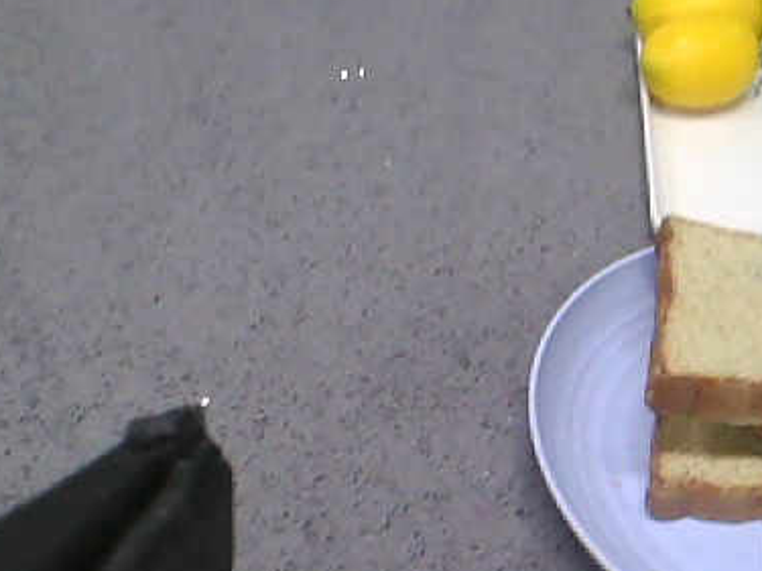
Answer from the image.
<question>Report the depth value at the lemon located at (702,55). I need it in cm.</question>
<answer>57.2</answer>
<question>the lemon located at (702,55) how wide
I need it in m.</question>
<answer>0.069</answer>
